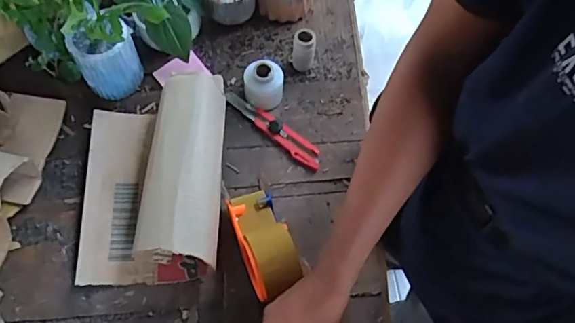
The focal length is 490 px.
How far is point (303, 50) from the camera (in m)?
0.768
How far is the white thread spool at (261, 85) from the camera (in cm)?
75.6
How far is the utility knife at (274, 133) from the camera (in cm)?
74.9
